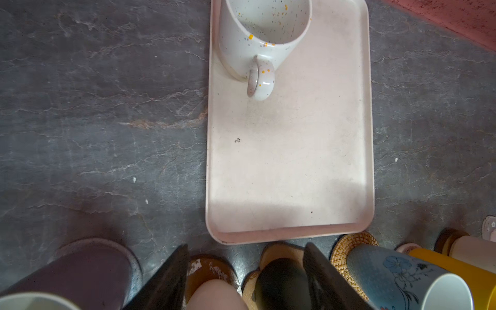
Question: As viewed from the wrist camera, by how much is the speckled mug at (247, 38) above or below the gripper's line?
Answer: up: 10 centimeters

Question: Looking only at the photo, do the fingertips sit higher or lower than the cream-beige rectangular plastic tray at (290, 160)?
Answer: lower

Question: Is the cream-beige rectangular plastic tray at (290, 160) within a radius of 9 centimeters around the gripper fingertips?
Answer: no

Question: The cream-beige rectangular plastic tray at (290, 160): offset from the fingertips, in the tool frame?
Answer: right: 7 centimeters, down: 4 centimeters, forward: 17 centimeters

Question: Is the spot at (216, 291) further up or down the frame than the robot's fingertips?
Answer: down

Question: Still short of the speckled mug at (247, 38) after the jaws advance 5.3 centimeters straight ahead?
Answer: yes

